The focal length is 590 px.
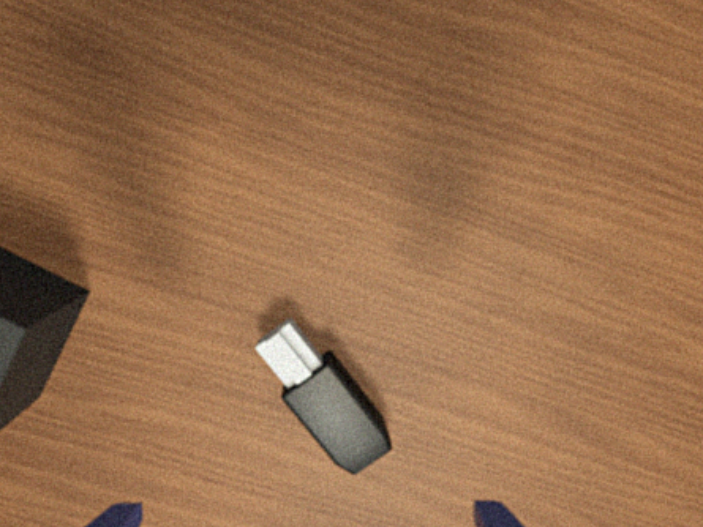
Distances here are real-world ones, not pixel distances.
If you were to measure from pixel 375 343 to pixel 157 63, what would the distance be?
0.096m

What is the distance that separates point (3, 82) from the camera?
15.6 centimetres

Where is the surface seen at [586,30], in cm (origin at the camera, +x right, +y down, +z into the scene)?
(6.2, -6.1, 15.8)

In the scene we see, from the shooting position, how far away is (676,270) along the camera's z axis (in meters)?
0.171

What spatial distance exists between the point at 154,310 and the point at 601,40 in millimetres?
143

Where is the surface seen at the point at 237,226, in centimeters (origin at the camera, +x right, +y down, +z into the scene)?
(-3.2, -1.0, 16.5)

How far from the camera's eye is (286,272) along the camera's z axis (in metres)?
0.167

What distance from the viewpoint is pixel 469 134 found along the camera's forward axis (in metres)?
0.162

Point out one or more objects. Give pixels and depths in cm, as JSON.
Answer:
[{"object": "plug", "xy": [326, 399], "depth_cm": 16.2}]

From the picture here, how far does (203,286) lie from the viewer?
0.550 feet

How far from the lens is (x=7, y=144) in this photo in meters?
0.159

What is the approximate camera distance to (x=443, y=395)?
0.176 metres

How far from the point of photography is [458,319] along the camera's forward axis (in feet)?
0.563

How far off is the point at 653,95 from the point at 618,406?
9.1 cm
